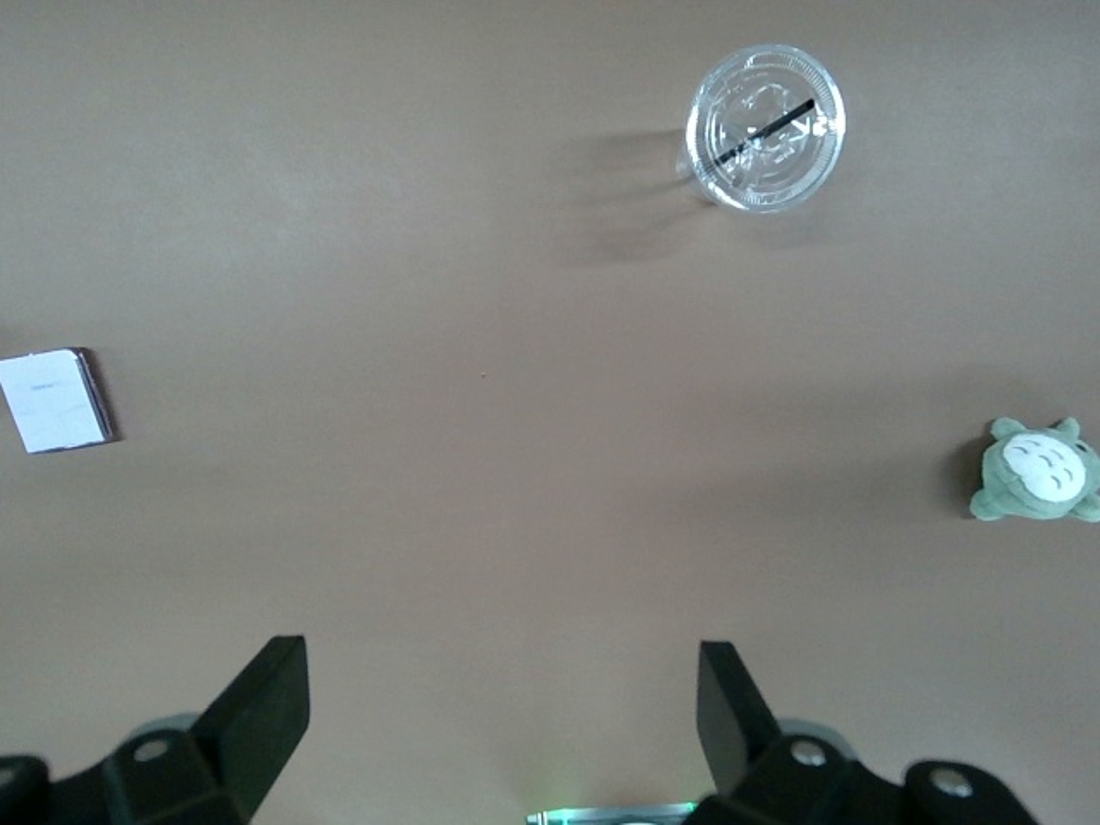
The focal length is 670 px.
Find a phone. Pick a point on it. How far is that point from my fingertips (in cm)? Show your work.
Where the fingertips would meet: pixel (510, 657), depth ≈ 16.4 cm
Phone: pixel (55, 399), depth ≈ 57.3 cm
Forward = object depth − fingertip depth = 57.3 − 16.4 = 40.9 cm
Right of the fingertips ≈ -42.3 cm
Down from the fingertips ≈ -7.3 cm
Straight-line distance = √(forward² + right² + down²) = √(40.9² + (-42.3)² + (-7.3)²) = 59.3 cm
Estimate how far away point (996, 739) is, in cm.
67.3
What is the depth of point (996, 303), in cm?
57.4
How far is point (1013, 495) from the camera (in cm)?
56.1
